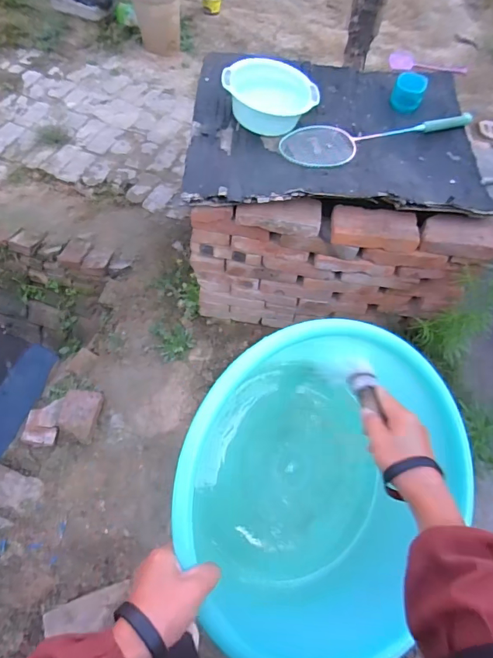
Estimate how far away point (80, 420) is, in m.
1.364
